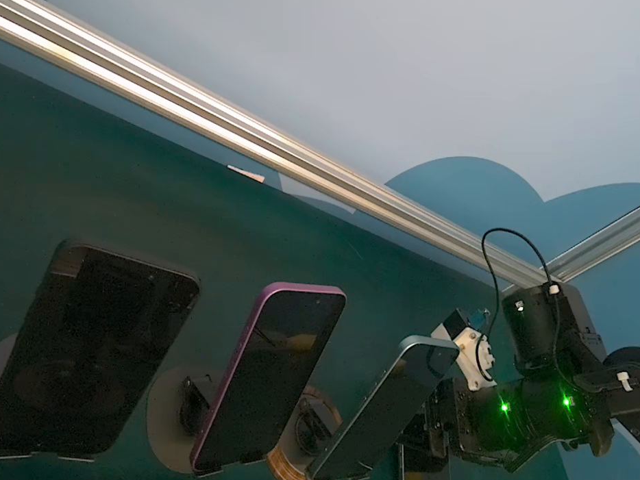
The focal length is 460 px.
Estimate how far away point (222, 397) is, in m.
0.294
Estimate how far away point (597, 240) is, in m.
0.792
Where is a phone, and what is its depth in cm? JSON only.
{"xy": [296, 312], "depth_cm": 29.6}
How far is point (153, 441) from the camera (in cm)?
34.4
